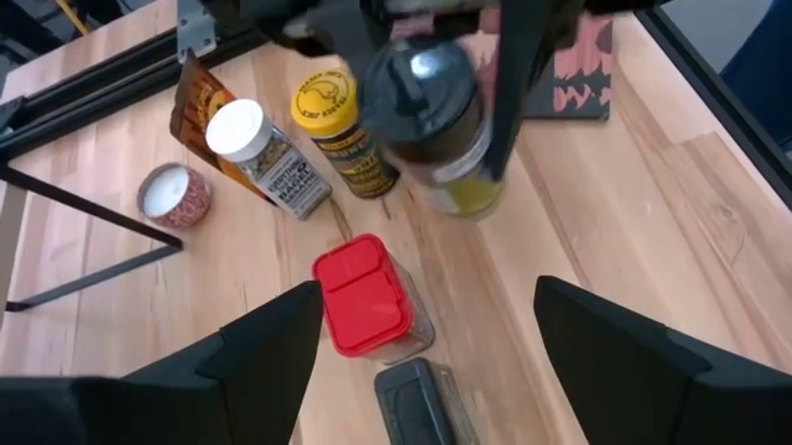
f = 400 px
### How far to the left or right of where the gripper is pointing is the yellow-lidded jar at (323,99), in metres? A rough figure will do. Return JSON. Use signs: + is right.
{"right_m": -0.06}

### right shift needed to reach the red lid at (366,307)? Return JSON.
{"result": false}

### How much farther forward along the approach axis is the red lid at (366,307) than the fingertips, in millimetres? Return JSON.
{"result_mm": 100}

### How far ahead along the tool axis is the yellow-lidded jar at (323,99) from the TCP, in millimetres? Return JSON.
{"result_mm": 176}

